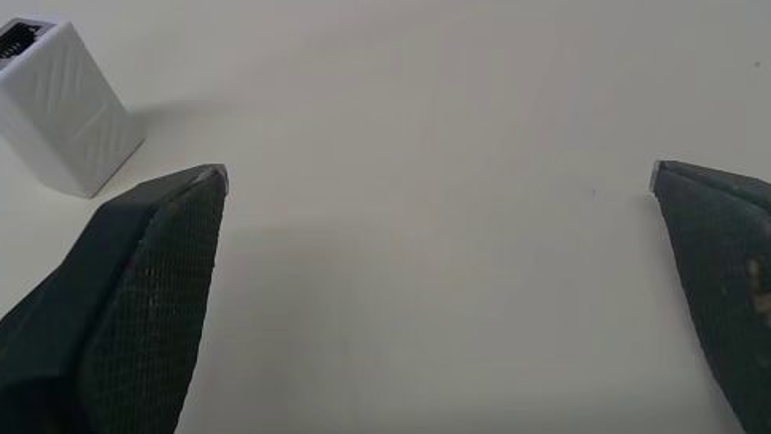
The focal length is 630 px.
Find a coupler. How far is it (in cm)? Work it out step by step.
Pixel: (46, 104)
Edges: (8, 144), (98, 65)
Apparent size = sqrt((98 - 8)**2 + (144 - 65)**2) = 120 px
True size ~ 2.5 cm
Depth = focal length * true size / apparent size = 630 * 2.5 / 120 = 13.1 cm
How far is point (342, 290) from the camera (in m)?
0.11
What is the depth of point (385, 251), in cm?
11.5
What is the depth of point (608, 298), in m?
0.10
